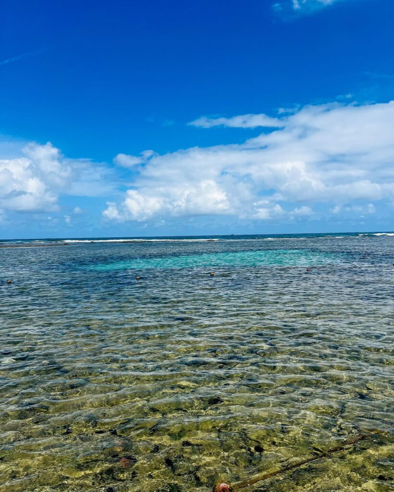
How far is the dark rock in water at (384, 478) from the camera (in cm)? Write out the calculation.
Edge pixels: (376, 477), (393, 478)
Real size ≈ 33.4 cm
Apparent size = sqrt((393 - 376)^2 + (478 - 477)^2) = 17 px
Focal length ≈ 320 px
Depth = focal length * real size / apparent size = 320 * 33.4 / 17 = 628.7 cm
